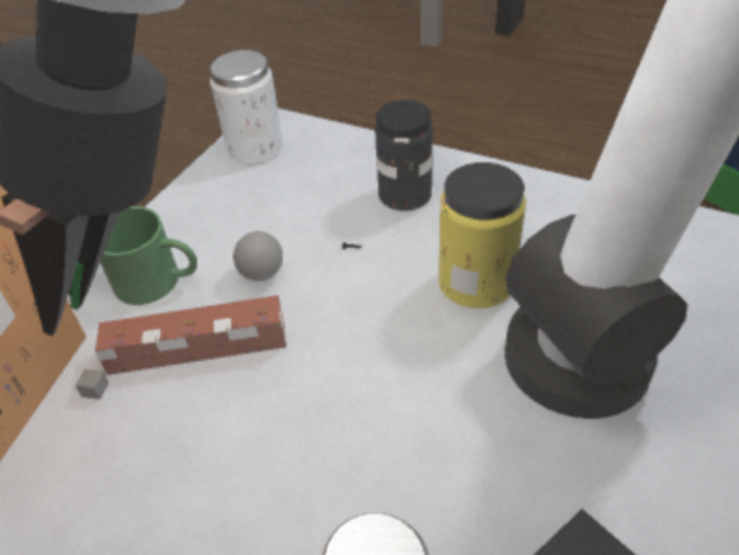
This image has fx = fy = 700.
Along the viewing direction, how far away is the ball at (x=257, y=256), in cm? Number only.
76.9
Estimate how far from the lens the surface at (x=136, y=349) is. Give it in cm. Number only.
70.2
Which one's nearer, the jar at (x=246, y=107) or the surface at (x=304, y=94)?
jar at (x=246, y=107)
